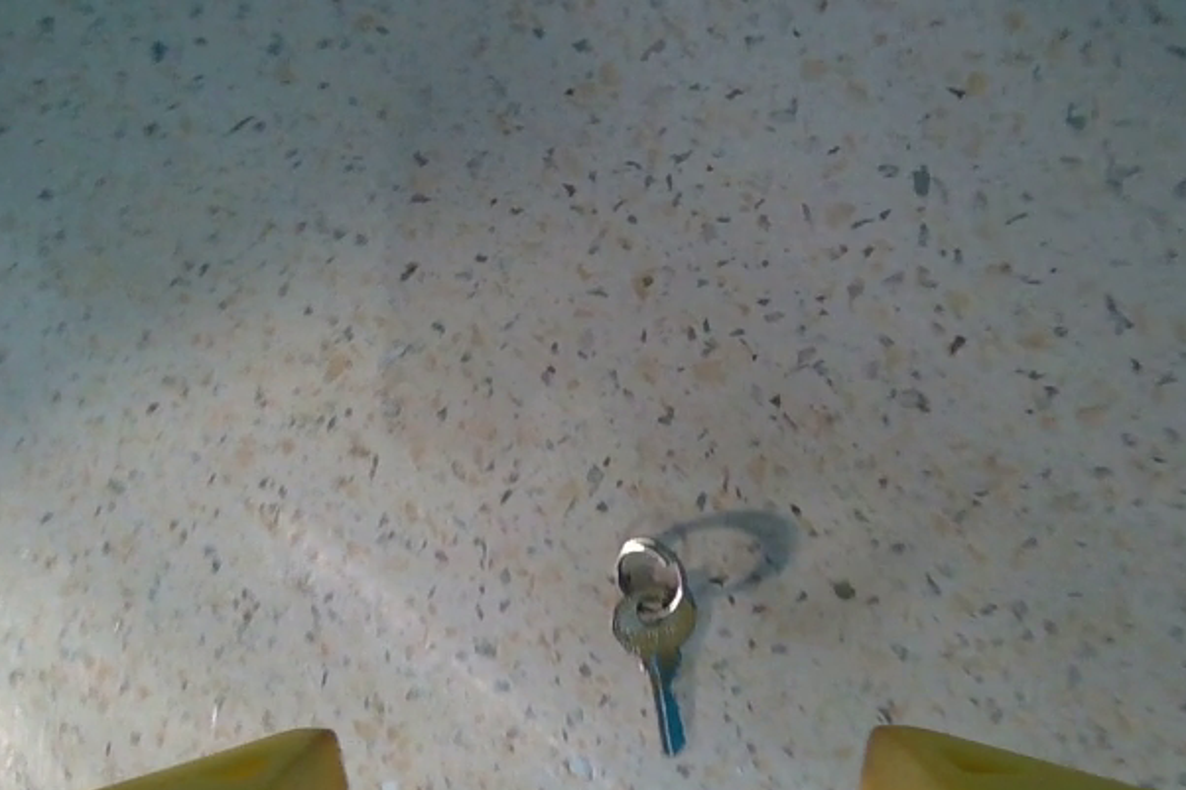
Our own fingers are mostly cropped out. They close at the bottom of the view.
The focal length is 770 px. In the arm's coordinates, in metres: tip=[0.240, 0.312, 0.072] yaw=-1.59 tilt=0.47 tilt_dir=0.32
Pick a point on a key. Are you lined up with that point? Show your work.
Key: at (651, 631)
Spot straight below the gripper: (647, 656)
Offset right in the image ≈ 0.000 m
Offset up in the image ≈ 0.005 m
Image right, in the arm's axes = (cos(yaw), sin(yaw)) = (cos(-1.59), sin(-1.59)) = (-0.019, -1.000)
Image up, in the arm's axes = (-sin(yaw), cos(yaw)) = (1.000, -0.019)
Move = offset right × image right + offset up × image up = 0.000 × (-0.019, -1.000) + 0.005 × (1.000, -0.019) = (0.005, 0.000) m
Target = tip + move = (0.240, 0.312) + (0.005, 0.000) = (0.245, 0.312) m
Length of the move = √(0.005² + 0.000²) = 0.005 m
Lined up (within 0.02 m)? 0.005 < 0.02, so yes
